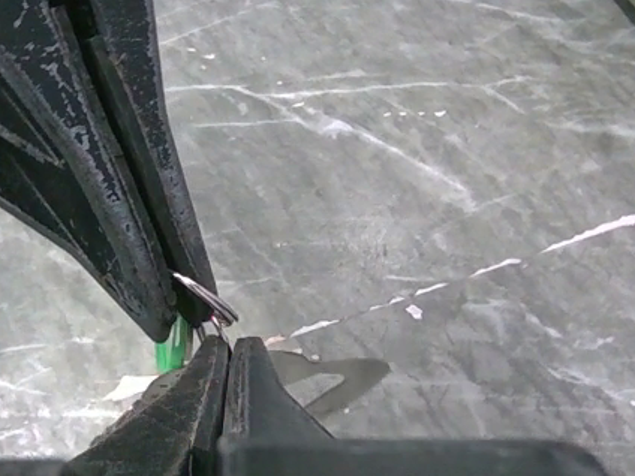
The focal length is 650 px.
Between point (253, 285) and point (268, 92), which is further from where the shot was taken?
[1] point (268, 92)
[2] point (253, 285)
1
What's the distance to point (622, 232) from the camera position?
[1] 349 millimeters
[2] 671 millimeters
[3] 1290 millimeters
1
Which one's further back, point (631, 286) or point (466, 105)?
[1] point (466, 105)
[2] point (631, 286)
1
